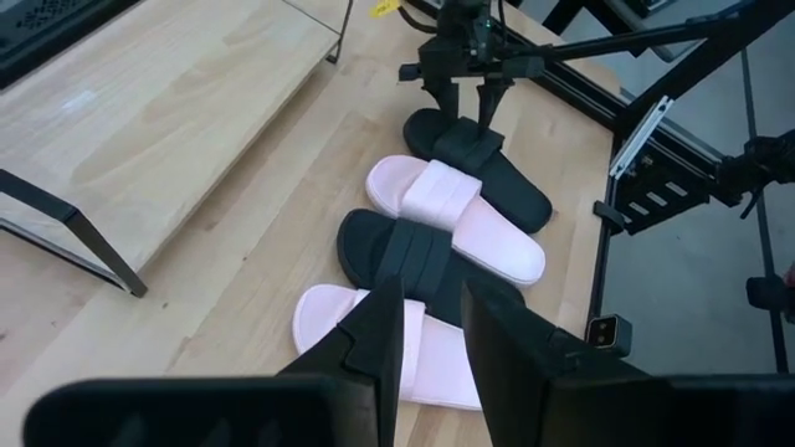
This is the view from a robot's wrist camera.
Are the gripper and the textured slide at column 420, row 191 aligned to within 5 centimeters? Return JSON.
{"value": false}
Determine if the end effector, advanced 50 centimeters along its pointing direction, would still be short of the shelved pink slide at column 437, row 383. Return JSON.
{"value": false}
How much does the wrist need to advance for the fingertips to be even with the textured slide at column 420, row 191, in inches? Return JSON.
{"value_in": 14.5}
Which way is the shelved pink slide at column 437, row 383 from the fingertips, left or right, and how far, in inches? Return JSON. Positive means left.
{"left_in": -1.1}
